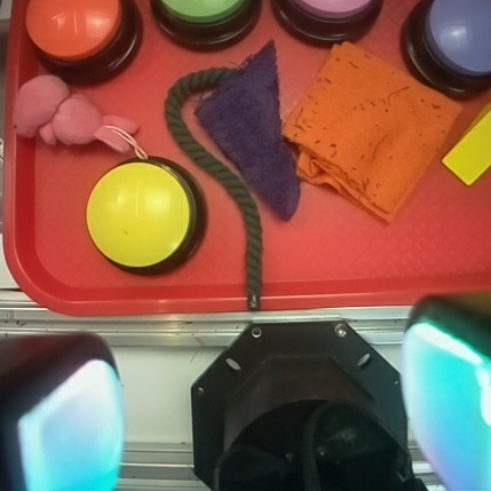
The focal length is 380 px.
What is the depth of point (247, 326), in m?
0.277
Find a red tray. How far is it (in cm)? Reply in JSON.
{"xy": [375, 262], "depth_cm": 28.5}
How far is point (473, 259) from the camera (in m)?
0.287
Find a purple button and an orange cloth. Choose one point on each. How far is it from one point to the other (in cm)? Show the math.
Purple button: at (469, 29), depth ≈ 25.8 cm
Orange cloth: at (375, 125), depth ≈ 27.1 cm
Difference in the image plane ≈ 9.5 cm
Depth difference = 27.1 - 25.8 = 1.3 cm
Distance = √(difference in the image plane² + depth difference²) = √(9.5² + 1.3²) = 9.6 cm
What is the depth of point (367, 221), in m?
0.285
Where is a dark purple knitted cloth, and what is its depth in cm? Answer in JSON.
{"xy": [250, 125], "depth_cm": 27.4}
